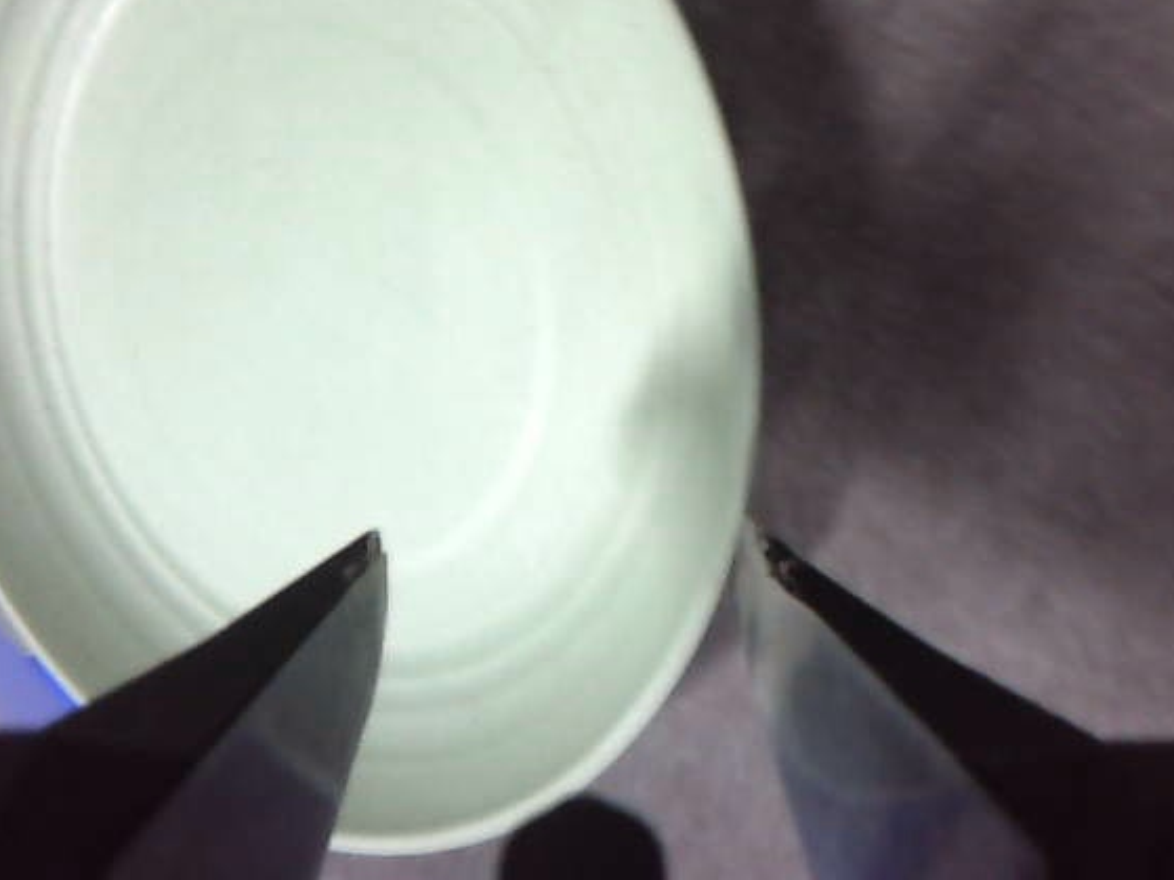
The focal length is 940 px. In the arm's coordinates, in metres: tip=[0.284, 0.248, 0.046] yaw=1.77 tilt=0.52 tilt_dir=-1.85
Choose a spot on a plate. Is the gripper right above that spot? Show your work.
Plate: at (313, 206)
Where the gripper would land: (638, 509)
Error right in the image ≈ -0.071 m
Error up in the image ≈ 0.050 m
Image right, in the arm's axes = (cos(yaw), sin(yaw)) = (cos(1.77), sin(1.77)) = (-0.198, 0.980)
Image up, in the arm's axes = (-sin(yaw), cos(yaw)) = (-0.980, -0.198)
Move = error right * image right + error up * image up = -0.071 * (-0.198, 0.980) + 0.050 * (-0.980, -0.198) = (-0.035, -0.079) m
Target = tip + move = (0.284, 0.248) + (-0.035, -0.079) = (0.249, 0.169) m
Length of the move = sqrt((-0.035)^2 + (-0.079)^2) = 0.086 m
Lined up (within 0.02 m)? 0.086 >= 0.02, so no
